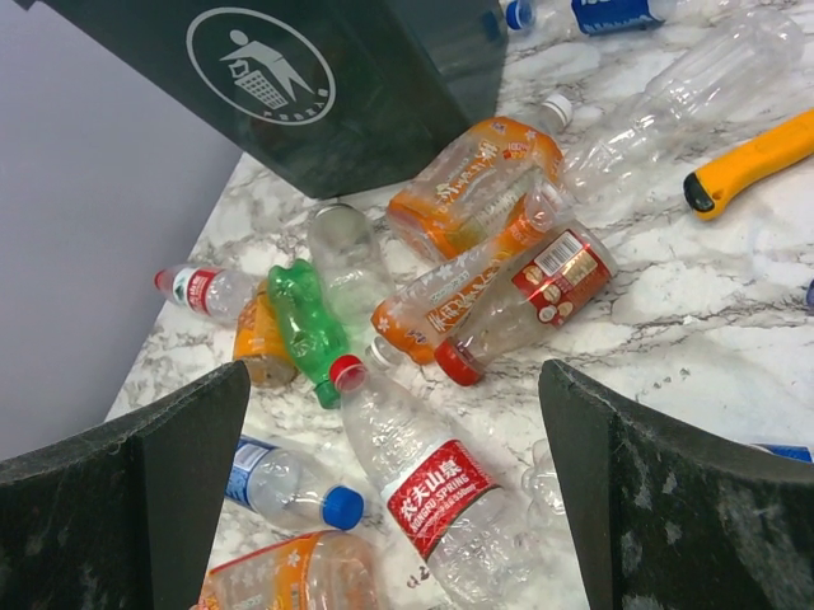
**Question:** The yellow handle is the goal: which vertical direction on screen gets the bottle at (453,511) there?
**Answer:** Up.

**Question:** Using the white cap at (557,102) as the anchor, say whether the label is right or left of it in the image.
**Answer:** Left.

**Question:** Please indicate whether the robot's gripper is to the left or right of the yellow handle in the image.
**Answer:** Left.

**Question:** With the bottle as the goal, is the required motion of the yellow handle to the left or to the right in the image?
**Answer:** Left.

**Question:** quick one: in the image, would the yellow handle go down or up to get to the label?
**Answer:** Down.

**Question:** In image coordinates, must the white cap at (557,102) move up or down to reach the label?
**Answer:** Down.

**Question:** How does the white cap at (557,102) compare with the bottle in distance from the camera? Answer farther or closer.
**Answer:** Farther.

